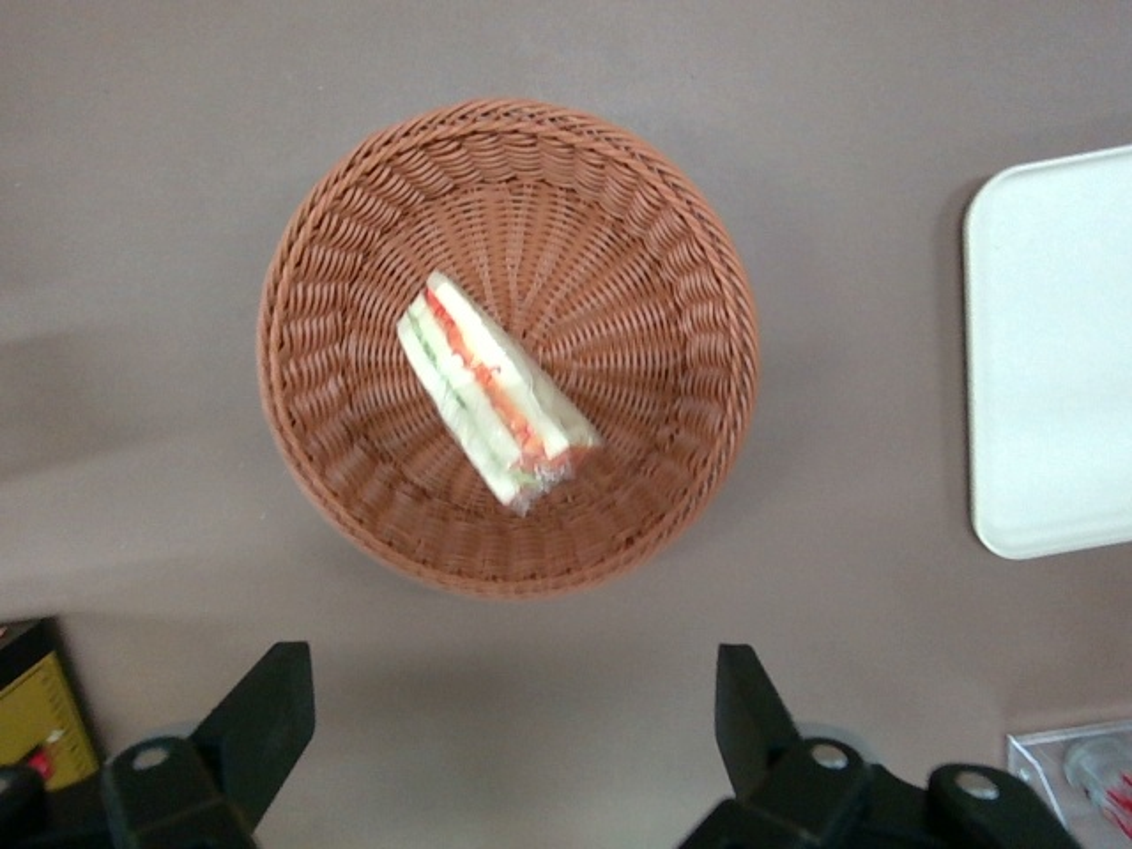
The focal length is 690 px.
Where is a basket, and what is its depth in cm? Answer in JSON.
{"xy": [591, 248], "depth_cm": 42.3}
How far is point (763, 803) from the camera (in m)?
0.090
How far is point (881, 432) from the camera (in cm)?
47.0
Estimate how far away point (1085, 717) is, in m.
0.530
